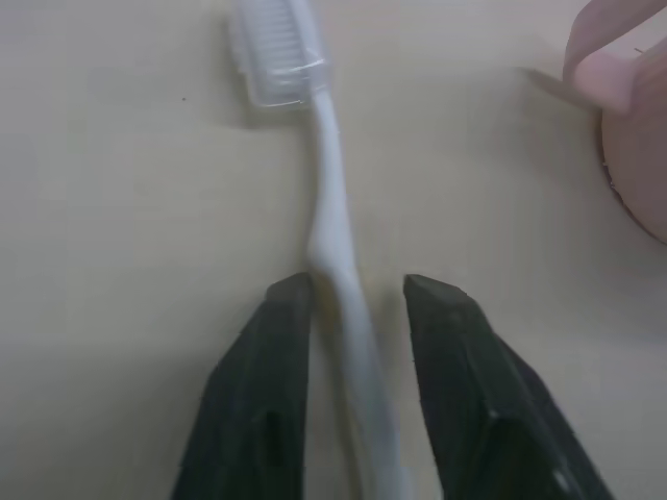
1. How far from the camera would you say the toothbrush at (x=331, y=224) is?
I'd estimate 0.104 meters.
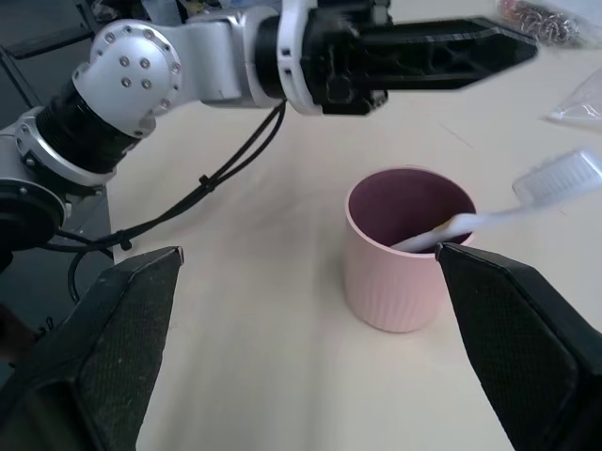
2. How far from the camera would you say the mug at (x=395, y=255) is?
I'd estimate 0.208 meters.
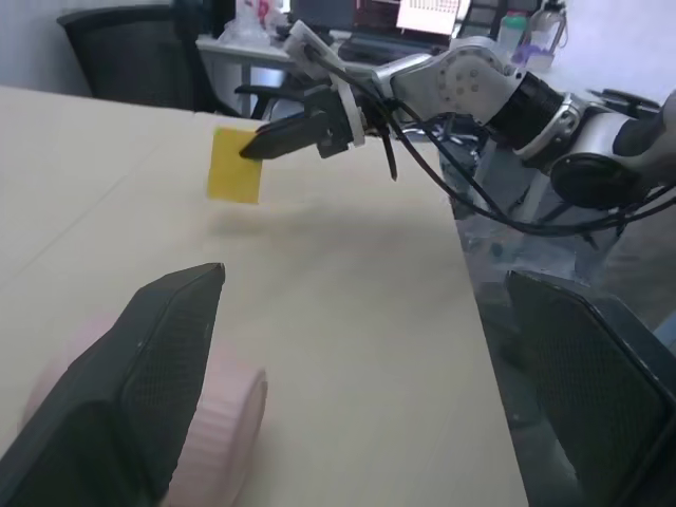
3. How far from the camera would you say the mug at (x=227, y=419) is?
I'd estimate 0.192 meters.
